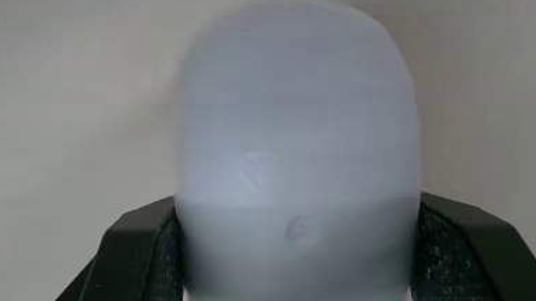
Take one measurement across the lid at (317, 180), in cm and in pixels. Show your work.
Physical size ≈ 3.9 cm
Edge pixels: (176, 180), (418, 180)
Size in pixels = 418 - 176 = 242 px
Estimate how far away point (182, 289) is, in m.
0.090
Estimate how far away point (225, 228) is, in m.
0.081
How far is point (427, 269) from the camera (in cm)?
8.5
